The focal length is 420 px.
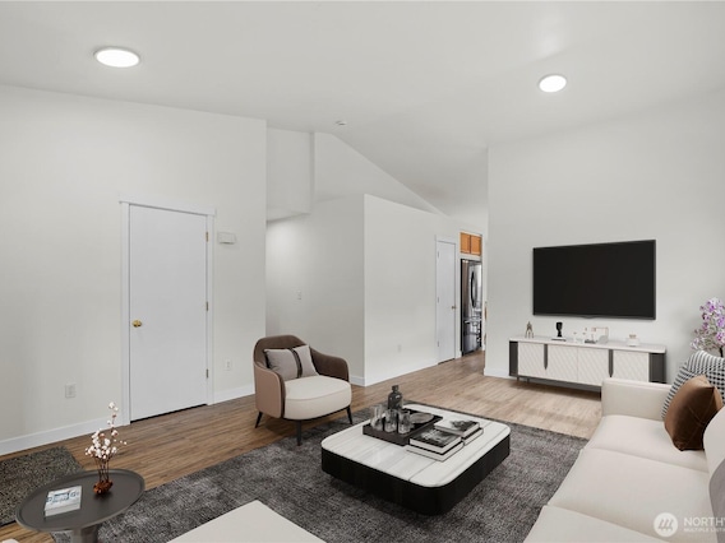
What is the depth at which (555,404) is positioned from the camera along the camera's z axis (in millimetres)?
4367

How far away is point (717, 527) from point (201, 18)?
357 centimetres

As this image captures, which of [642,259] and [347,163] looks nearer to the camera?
[642,259]

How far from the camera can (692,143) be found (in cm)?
431

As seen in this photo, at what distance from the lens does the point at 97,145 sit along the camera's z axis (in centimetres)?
372

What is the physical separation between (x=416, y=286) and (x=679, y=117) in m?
3.57

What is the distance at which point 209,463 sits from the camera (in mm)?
2986

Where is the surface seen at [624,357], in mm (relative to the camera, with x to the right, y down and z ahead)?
(2760, 907, 4418)

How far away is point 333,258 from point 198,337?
1.99 meters

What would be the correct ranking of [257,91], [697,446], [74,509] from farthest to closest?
[257,91] > [697,446] > [74,509]

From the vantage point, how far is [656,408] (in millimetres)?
2584

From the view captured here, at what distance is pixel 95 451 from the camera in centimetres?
183

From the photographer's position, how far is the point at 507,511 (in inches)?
91.0

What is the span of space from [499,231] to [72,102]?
4.85m

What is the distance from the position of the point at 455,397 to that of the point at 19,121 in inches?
186

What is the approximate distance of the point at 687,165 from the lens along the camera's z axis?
434 centimetres

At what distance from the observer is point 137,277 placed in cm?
395

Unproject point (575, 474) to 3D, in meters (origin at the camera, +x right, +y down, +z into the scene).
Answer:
(0.95, 0.91, 1.88)

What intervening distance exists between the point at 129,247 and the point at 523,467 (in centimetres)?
375

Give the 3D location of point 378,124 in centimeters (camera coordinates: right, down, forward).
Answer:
(20, -186, 529)

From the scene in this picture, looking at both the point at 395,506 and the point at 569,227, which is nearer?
the point at 395,506

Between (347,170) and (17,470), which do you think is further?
(347,170)

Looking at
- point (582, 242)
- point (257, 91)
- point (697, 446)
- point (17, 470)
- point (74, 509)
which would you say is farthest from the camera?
point (582, 242)
